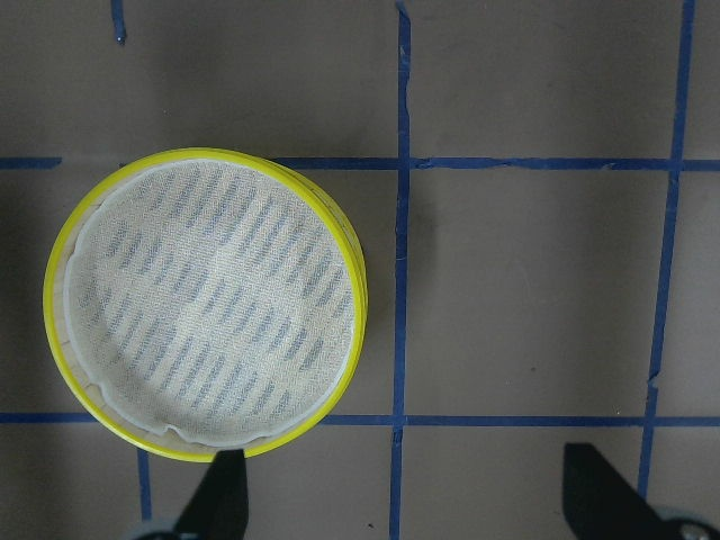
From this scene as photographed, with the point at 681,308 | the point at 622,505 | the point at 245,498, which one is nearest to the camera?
the point at 622,505

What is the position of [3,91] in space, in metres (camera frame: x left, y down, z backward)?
(0.311, -0.155, -0.450)

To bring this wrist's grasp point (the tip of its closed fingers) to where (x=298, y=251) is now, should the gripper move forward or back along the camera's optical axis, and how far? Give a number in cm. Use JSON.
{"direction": "forward", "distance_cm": 22.2}

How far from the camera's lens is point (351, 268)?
0.344 m

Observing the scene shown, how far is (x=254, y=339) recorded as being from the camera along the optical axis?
1.289 ft

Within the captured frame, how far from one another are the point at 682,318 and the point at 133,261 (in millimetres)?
471

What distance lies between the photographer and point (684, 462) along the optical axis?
49.8 centimetres

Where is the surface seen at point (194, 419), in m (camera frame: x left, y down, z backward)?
(0.127, 0.113, -0.396)

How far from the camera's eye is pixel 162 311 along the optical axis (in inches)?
15.36

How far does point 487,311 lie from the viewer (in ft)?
1.563

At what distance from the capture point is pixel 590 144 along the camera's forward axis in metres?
0.452

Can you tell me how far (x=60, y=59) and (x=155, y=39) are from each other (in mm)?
85

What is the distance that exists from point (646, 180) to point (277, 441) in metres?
0.377

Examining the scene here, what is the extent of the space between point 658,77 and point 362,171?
263 millimetres

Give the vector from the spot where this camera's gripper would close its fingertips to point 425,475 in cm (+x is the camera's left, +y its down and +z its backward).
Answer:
(-4.9, 14.0, -34.3)

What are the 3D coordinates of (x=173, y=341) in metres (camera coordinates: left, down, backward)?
(0.142, 0.054, -0.394)

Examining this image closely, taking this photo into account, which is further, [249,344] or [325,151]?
[325,151]

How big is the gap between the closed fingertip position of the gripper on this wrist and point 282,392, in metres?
0.248

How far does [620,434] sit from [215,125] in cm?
46.8

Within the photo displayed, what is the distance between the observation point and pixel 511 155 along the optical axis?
1.489 feet

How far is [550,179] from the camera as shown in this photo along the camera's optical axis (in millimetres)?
457

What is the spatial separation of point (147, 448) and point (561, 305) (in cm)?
36.2

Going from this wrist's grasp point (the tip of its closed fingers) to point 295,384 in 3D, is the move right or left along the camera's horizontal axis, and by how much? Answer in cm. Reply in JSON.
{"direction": "left", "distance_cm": 6.2}

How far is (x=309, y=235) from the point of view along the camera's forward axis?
37.9 centimetres

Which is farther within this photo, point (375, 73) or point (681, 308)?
point (681, 308)

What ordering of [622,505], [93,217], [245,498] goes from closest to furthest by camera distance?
[622,505] < [245,498] < [93,217]
